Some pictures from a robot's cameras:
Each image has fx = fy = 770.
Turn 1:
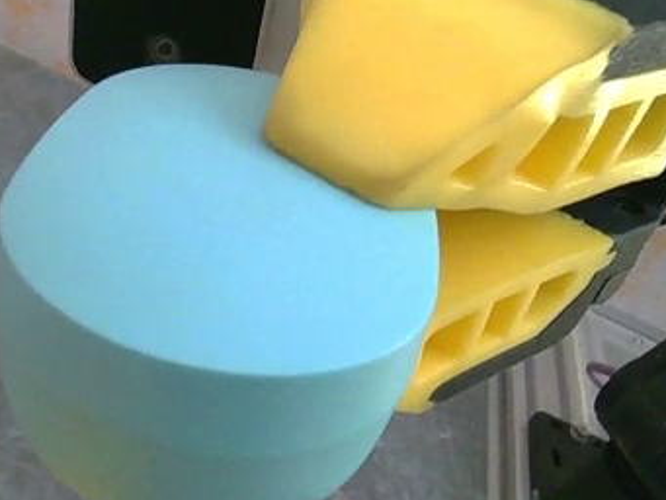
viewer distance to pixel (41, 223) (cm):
6.1
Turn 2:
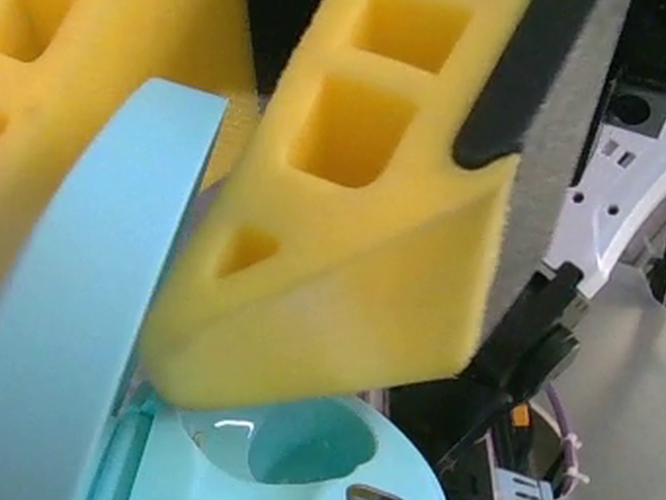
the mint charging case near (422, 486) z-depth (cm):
8.9
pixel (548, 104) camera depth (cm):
7.2
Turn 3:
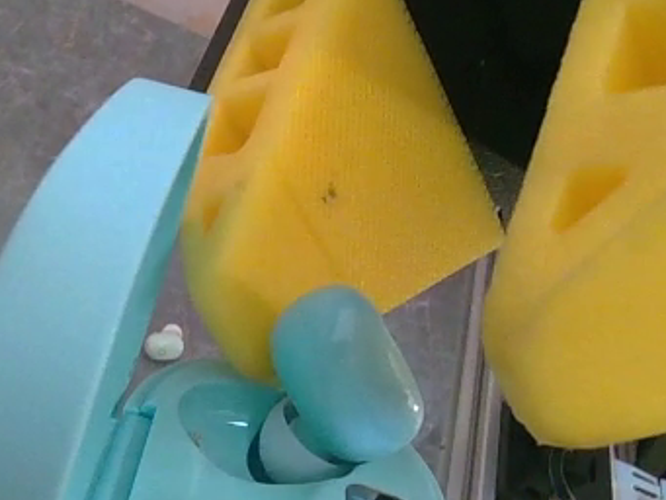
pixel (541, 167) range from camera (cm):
6.6
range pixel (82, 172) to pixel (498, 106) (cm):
9.0
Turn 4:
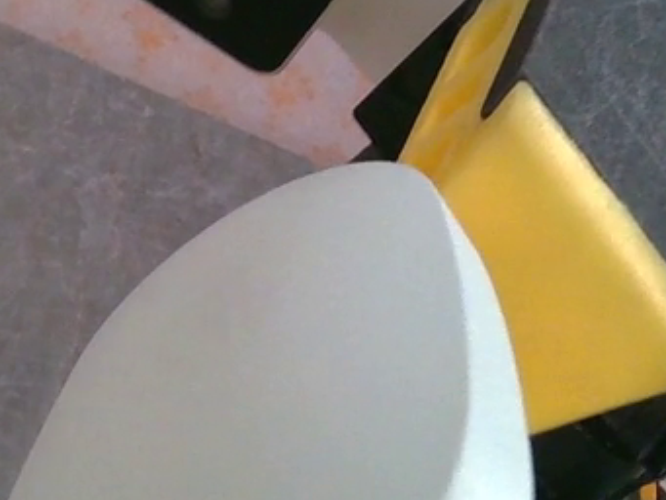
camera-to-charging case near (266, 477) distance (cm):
5.8
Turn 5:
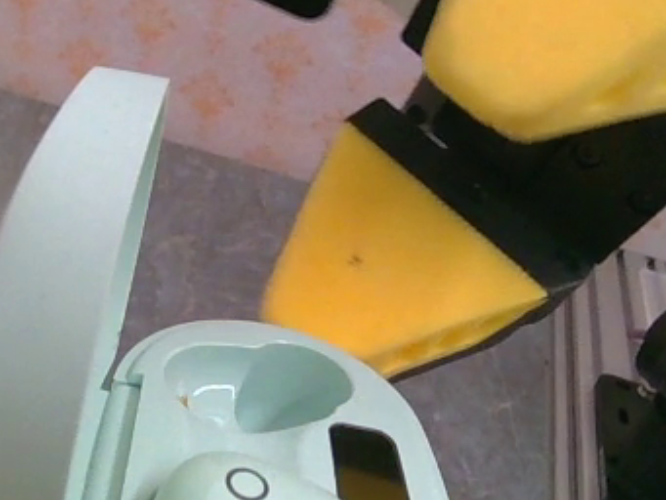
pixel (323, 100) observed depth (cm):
76.1
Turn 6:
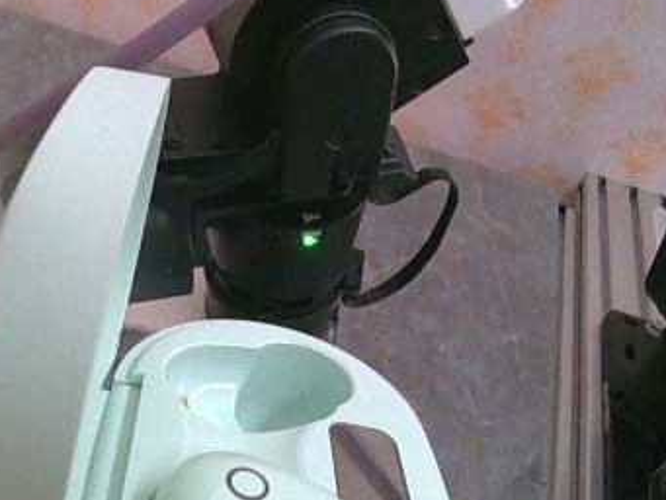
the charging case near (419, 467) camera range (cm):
9.0
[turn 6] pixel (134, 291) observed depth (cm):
25.5
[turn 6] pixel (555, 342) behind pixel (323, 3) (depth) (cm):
33.9
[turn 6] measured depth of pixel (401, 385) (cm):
47.8
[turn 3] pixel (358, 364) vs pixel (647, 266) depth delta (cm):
2.7
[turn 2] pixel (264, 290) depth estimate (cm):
7.0
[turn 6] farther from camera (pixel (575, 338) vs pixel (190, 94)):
pixel (575, 338)
